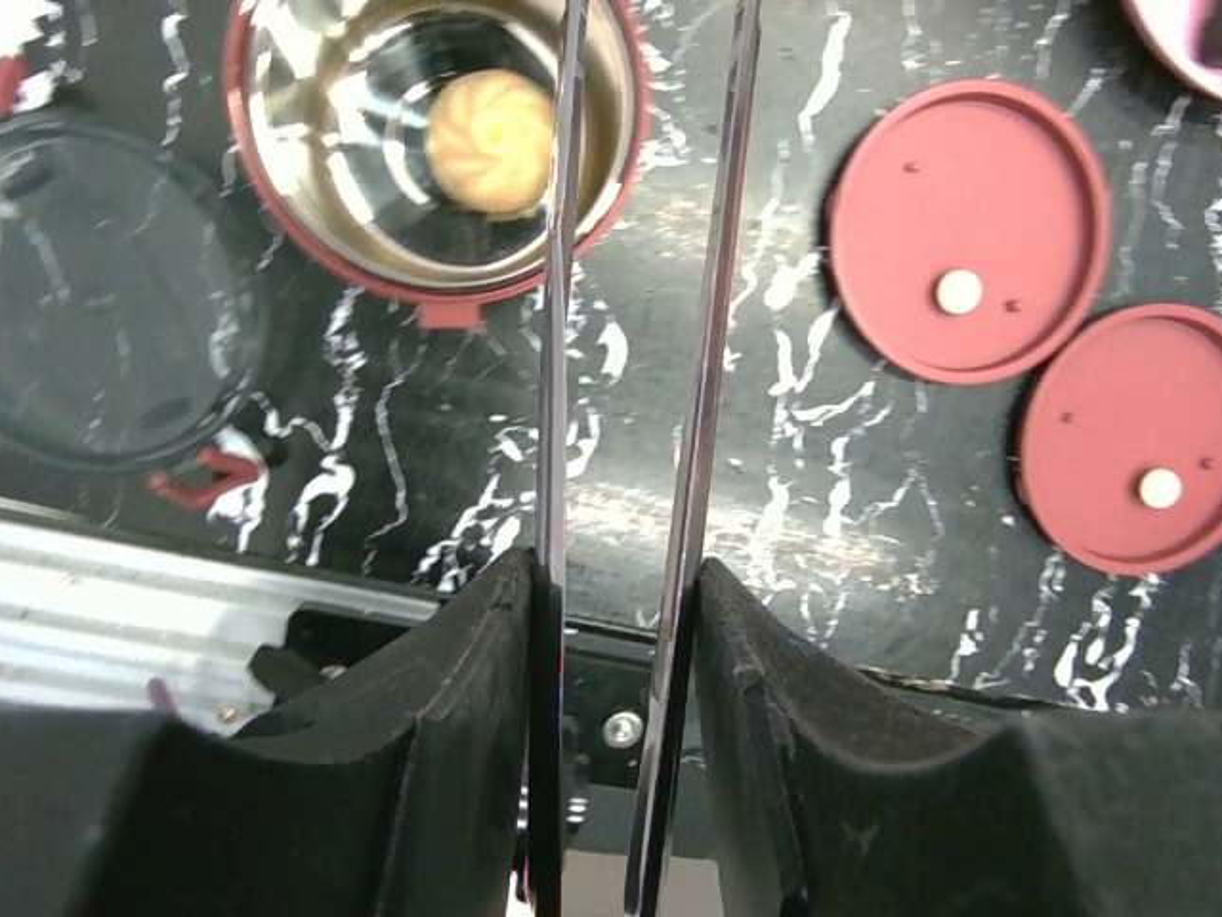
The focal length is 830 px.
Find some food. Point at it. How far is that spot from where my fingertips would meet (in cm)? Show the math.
Where the fingertips would meet: at (611, 565), depth ≈ 14.9 cm
Food: at (489, 128), depth ≈ 33.9 cm
Forward = object depth - fingertip depth = 33.9 - 14.9 = 19.0 cm
Right of the fingertips ≈ -5.3 cm
Down from the fingertips ≈ -15.7 cm
Total distance = √(forward² + right² + down²) = √(19.0² + (-5.3)² + (-15.7)²) = 25.2 cm
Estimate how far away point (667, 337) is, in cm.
40.5
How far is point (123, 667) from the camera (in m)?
0.407
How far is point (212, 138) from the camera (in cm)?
36.4
